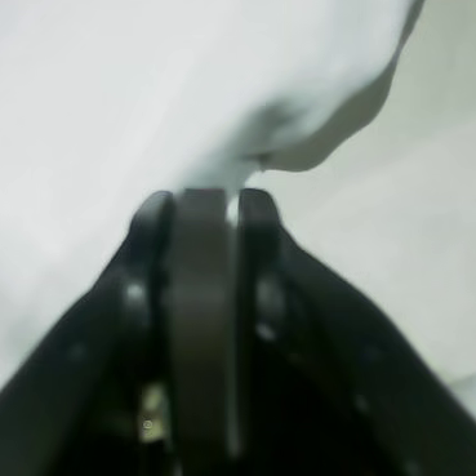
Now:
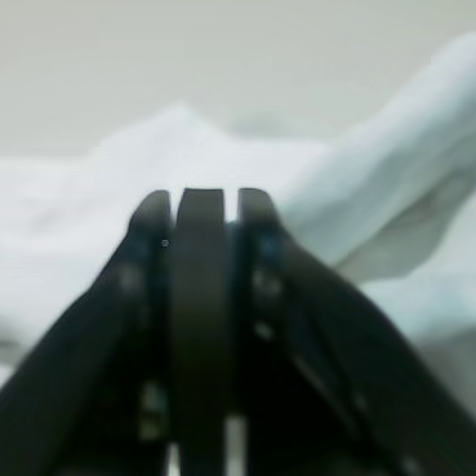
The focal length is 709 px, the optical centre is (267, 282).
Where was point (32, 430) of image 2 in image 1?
on the gripper
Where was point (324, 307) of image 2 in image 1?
on the gripper
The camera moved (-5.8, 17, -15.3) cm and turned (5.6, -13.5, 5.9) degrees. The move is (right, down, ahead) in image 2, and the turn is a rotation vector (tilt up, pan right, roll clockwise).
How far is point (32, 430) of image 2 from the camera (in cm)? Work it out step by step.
Same point in image 1: it moves with the camera, so can't triangulate
Depth by eye ≈ 7.1 cm
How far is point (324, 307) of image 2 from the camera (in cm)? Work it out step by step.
Same point in image 1: it moves with the camera, so can't triangulate
Depth by eye ≈ 8.8 cm
